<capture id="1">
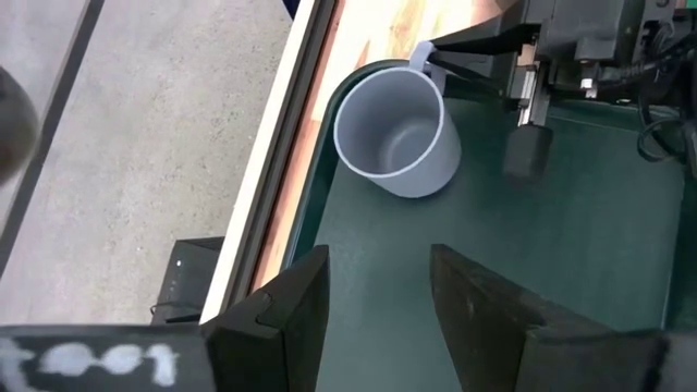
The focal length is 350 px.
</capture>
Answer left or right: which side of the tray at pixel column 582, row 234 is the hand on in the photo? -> left
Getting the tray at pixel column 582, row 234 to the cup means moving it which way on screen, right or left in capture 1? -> left
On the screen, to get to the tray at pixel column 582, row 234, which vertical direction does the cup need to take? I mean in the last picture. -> down
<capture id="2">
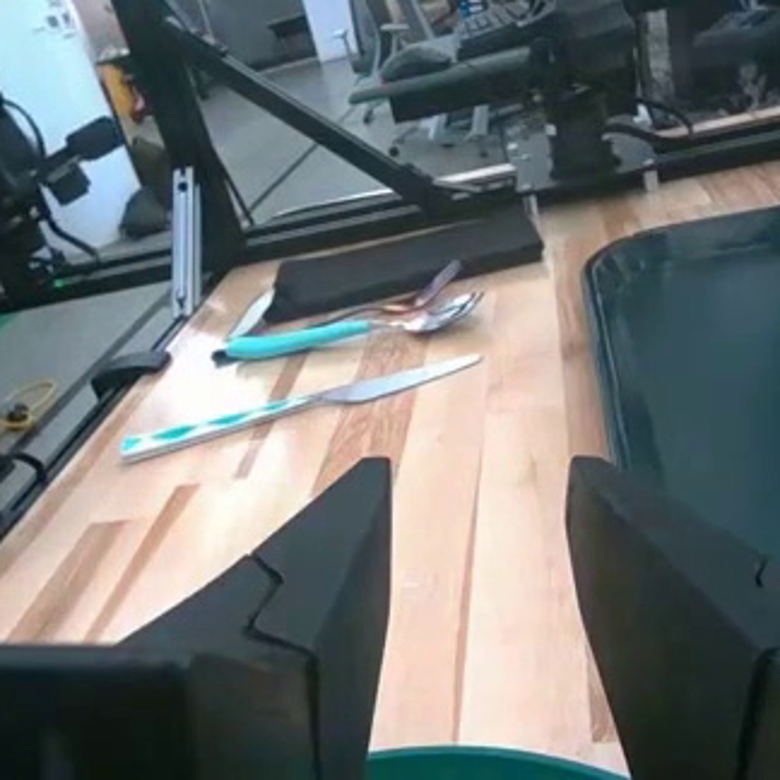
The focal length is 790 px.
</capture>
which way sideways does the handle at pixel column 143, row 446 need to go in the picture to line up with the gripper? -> right
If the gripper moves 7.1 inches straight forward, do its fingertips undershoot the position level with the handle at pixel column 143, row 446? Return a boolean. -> true
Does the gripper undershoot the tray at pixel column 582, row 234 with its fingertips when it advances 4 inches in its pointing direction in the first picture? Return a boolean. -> true
